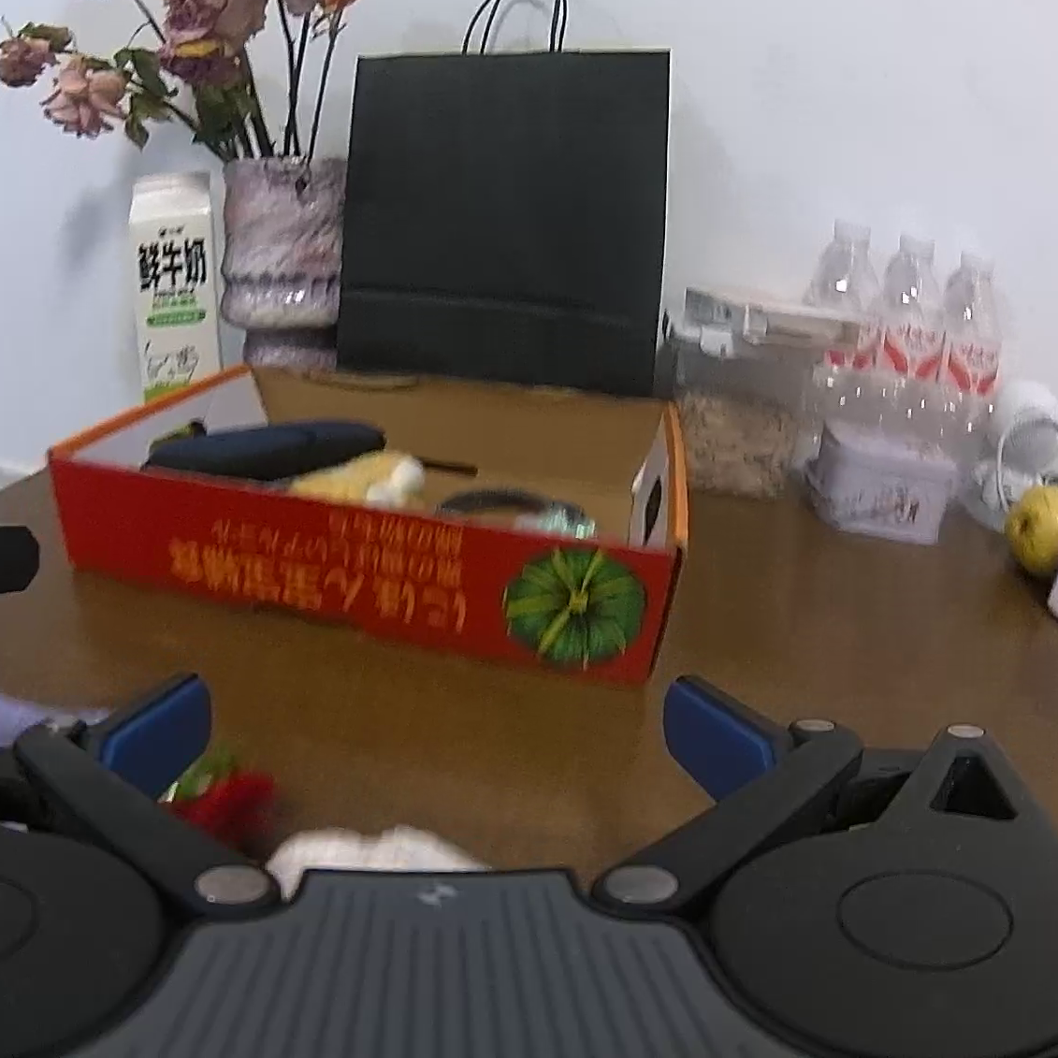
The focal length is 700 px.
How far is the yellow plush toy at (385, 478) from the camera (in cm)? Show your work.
Real size ≈ 5.8 cm
Edge pixels: (318, 471), (424, 483)
Apparent size = √((424 − 318)² + (483 − 471)²) = 107 px
Distance from the camera = focal length × real size / apparent size = 700 × 5.8 / 107 = 37.9 cm
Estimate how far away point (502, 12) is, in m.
0.51
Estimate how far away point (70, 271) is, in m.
0.76
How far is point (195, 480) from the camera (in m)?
0.31
